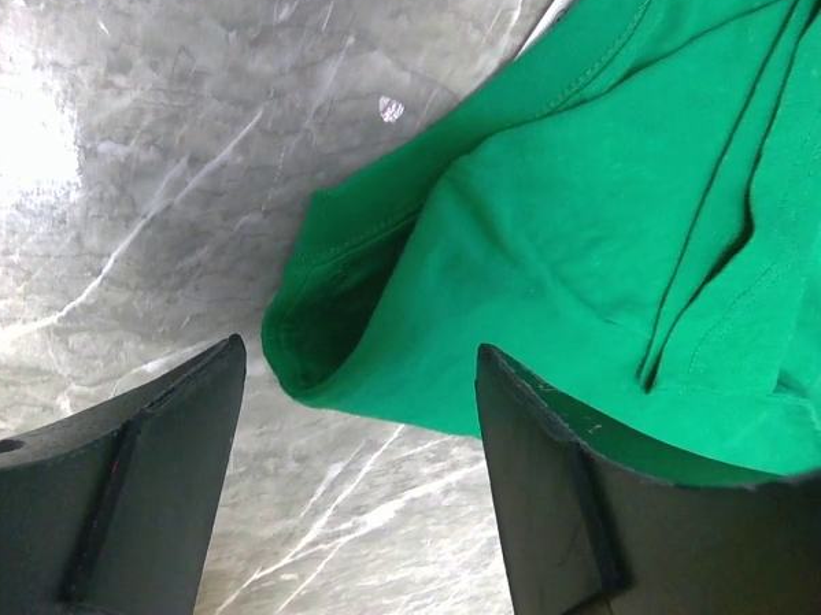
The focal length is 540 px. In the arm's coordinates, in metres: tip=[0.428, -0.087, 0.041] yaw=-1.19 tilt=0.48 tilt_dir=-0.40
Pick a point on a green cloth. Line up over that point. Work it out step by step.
Green cloth: at (606, 218)
Going straight down, the gripper lands at: (337, 310)
Error right in the picture ≈ 0.093 m
Error up in the picture ≈ 0.020 m
Picture right, in the arm's axes = (cos(yaw), sin(yaw)) = (cos(-1.19), sin(-1.19)) = (0.372, -0.928)
Picture up, in the arm's axes = (-sin(yaw), cos(yaw)) = (0.928, 0.372)
Move = error right · picture right + error up · picture up = 0.093 · (0.372, -0.928) + 0.020 · (0.928, 0.372) = (0.053, -0.079) m
Target = tip + move = (0.428, -0.087) + (0.053, -0.079) = (0.481, -0.166) m
Length of the move = √(0.053² + (-0.079)²) = 0.095 m
Lined up before moving (within 0.02 m)? 0.095 ≥ 0.02, so no
